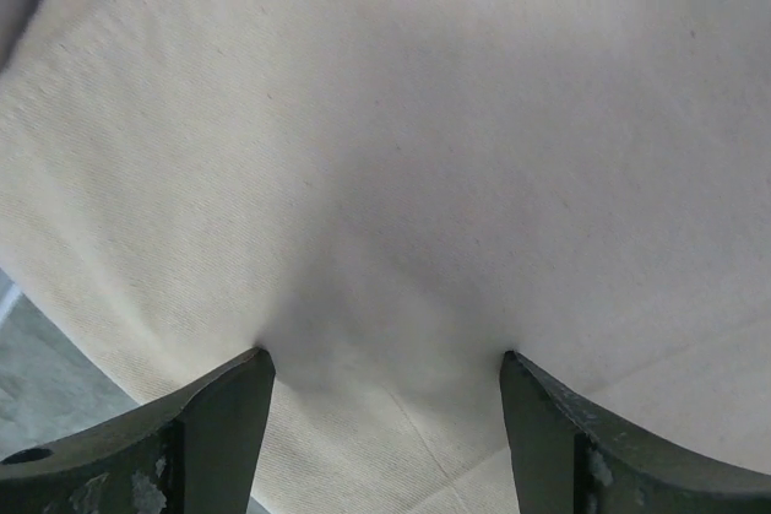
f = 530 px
[request] Is the beige cloth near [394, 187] on the gripper's line, within 0.7 inches?
[reply] nope
